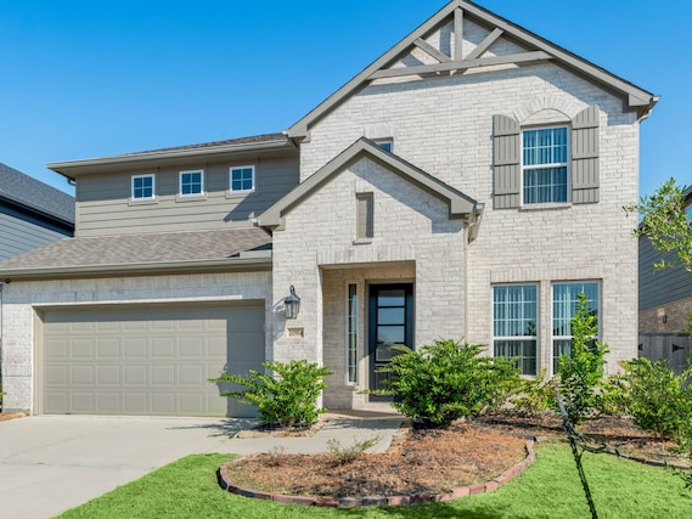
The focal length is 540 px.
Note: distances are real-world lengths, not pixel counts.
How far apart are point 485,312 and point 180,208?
805 centimetres

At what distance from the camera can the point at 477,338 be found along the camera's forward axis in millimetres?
11011

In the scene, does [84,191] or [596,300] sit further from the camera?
[84,191]

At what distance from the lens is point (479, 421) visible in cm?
964

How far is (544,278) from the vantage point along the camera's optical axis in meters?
10.9

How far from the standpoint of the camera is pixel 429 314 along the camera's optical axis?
381 inches

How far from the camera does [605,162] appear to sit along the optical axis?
1087 cm

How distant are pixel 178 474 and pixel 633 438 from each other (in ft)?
21.9

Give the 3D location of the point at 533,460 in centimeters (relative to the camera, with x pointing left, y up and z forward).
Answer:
(-244, -262, 714)

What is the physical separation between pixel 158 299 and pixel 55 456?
13.2 ft

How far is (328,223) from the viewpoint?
33.6 ft

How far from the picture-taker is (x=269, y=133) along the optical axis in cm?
1543

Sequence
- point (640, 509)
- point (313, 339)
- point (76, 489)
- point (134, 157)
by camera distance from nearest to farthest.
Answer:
1. point (640, 509)
2. point (76, 489)
3. point (313, 339)
4. point (134, 157)

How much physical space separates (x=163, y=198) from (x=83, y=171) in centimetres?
249

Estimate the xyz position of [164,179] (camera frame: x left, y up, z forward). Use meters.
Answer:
(4.76, 2.10, 14.13)

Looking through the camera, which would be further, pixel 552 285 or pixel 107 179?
pixel 107 179

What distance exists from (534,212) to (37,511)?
9.66 m

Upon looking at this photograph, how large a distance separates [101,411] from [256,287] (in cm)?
448

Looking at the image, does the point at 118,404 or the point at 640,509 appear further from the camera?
the point at 118,404

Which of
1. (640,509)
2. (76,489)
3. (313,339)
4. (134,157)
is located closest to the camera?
(640,509)

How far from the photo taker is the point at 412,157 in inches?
463

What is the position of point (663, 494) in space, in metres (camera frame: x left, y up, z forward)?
(-3.43, -2.54, 5.95)

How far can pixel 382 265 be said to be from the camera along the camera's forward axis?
34.0 feet
